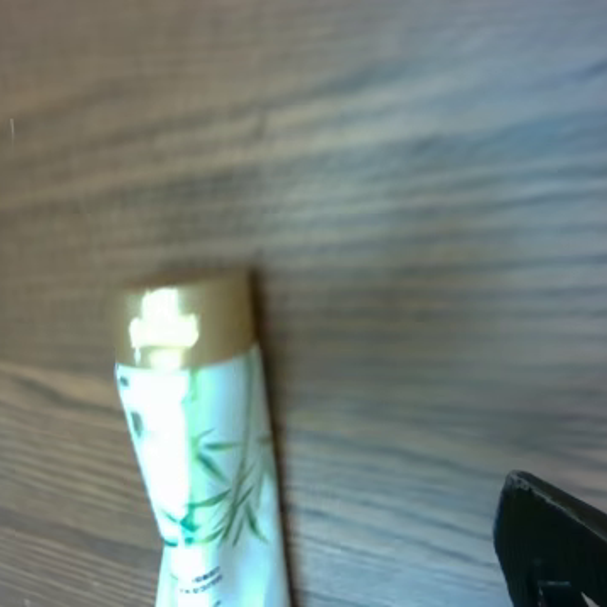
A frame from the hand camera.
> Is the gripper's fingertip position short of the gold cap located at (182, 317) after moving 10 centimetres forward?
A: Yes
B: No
B
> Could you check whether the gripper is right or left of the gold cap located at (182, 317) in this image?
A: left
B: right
B
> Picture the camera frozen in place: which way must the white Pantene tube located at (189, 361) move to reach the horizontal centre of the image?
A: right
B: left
A
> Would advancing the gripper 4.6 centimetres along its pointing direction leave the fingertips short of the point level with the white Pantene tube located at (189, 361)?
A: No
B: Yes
B
